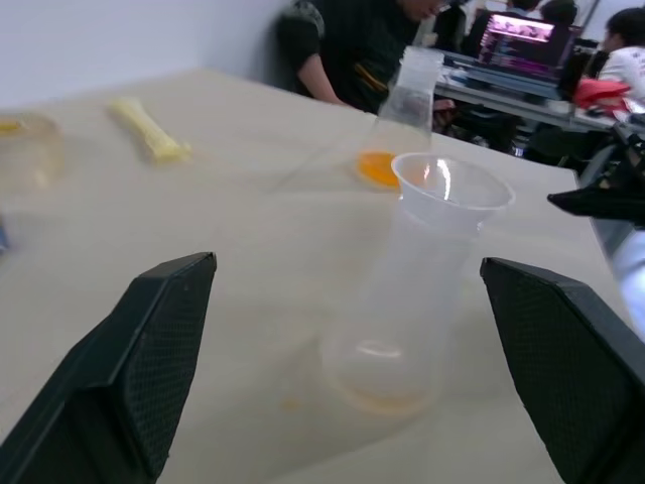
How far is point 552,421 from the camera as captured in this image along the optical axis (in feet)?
0.232

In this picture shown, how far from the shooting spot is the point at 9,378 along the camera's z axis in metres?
0.211

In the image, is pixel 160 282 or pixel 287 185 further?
pixel 287 185

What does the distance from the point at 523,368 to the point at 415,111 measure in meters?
0.403

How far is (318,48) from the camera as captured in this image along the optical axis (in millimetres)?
1004

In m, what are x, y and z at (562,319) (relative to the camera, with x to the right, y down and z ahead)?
(0.044, 0.014, 0.070)

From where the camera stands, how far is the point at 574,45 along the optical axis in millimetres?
1234

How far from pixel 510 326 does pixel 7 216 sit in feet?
1.293

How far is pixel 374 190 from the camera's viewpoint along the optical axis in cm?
49.5

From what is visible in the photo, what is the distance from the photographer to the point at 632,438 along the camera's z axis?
0.189 ft

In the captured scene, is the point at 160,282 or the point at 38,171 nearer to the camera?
the point at 160,282

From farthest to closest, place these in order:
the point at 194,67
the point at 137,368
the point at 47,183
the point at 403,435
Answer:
the point at 194,67 → the point at 47,183 → the point at 403,435 → the point at 137,368

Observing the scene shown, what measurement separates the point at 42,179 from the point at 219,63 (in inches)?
23.60

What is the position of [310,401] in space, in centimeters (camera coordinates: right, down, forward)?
(-0.7, 9.7, 23.4)

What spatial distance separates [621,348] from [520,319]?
2.3 cm

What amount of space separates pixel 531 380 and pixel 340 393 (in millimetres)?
180

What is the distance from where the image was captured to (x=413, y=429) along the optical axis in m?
0.231

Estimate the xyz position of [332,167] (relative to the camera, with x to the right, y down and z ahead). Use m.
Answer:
(0.013, -0.099, 0.533)

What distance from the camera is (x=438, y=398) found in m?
0.251

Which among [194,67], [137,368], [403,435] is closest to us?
[137,368]

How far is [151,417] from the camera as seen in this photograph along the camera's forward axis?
0.211 feet

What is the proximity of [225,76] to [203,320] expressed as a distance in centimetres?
84.3

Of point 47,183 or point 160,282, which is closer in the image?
point 160,282
